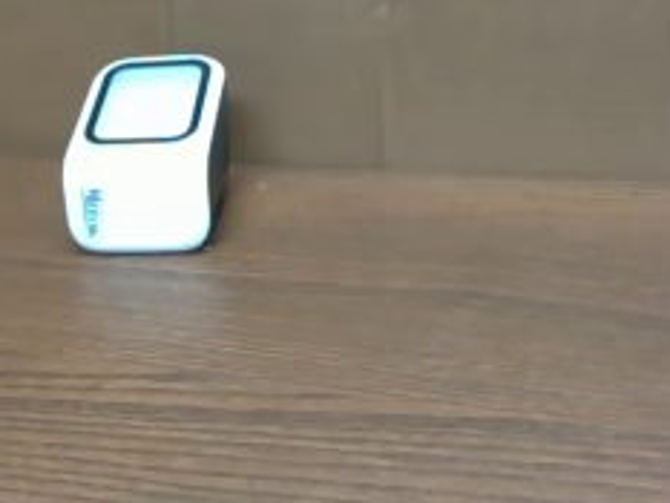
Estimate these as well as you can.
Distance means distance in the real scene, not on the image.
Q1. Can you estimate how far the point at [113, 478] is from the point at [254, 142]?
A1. I'd say 13.6 in.

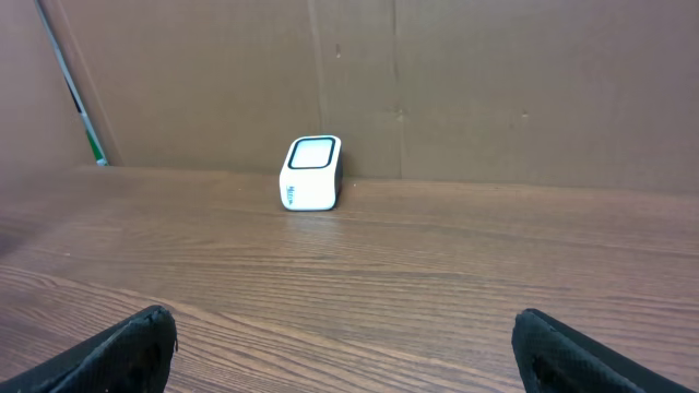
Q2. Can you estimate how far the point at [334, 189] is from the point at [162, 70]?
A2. I'd say 20.3 in.

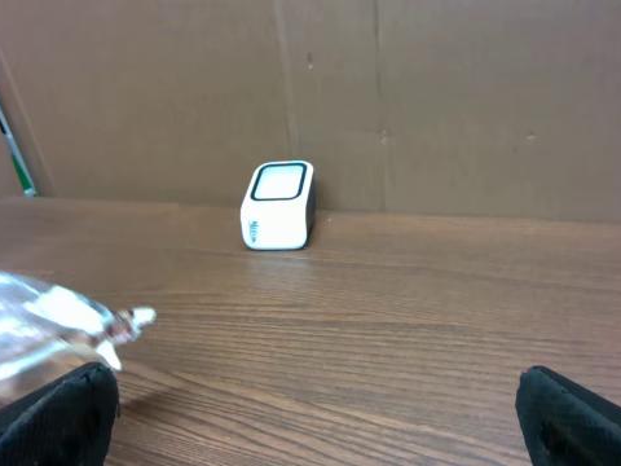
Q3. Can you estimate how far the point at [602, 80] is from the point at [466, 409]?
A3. I'd say 16.2 in.

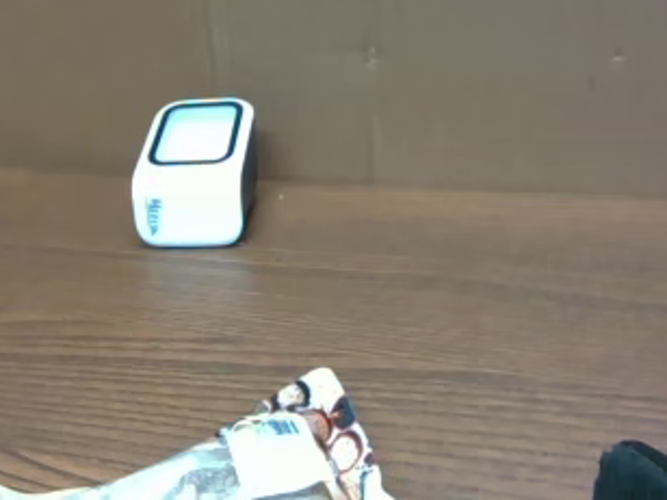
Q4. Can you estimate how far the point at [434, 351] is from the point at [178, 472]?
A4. I'd say 6.8 in.

